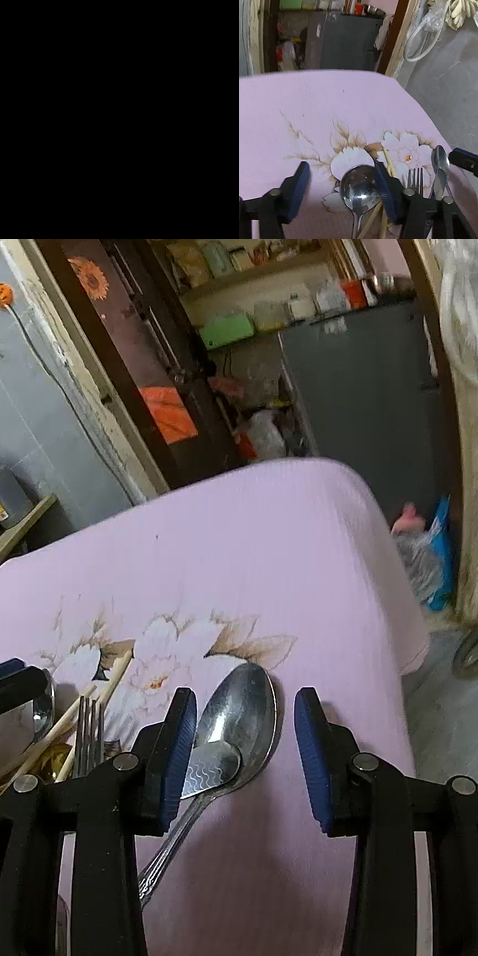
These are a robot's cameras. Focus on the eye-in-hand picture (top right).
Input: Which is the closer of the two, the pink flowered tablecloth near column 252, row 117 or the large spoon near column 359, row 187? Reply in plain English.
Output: The large spoon.
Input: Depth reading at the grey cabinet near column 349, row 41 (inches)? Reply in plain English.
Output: Around 35.3 in.
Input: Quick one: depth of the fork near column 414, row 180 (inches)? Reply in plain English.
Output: 5.8 in.
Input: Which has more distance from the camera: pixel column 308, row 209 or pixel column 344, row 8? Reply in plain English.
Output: Pixel column 344, row 8 lies farther out.
